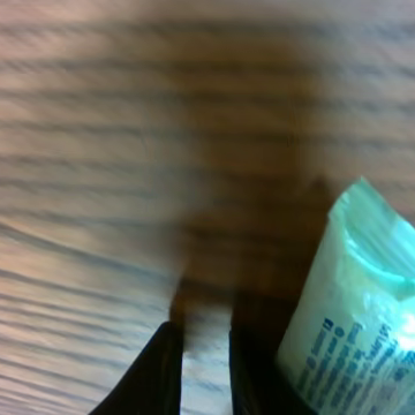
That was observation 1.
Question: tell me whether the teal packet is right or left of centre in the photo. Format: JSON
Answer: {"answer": "right"}

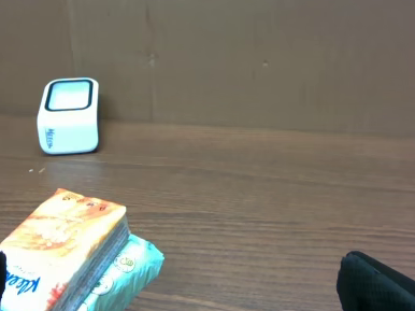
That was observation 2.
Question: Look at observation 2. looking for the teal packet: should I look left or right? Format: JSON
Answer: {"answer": "left"}

